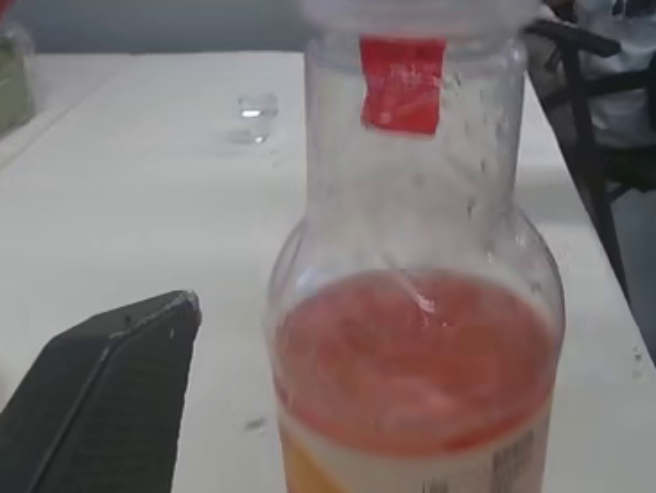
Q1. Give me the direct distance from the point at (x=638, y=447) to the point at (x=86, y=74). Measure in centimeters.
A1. roughly 59.7 cm

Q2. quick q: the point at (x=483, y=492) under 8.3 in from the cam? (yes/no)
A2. yes

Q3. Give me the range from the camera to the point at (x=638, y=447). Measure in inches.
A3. roughly 10.0 in

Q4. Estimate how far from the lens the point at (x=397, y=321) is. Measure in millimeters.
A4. roughly 126 mm

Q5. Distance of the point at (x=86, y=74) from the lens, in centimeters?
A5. roughly 68.2 cm

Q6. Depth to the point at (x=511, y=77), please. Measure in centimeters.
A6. roughly 11.3 cm

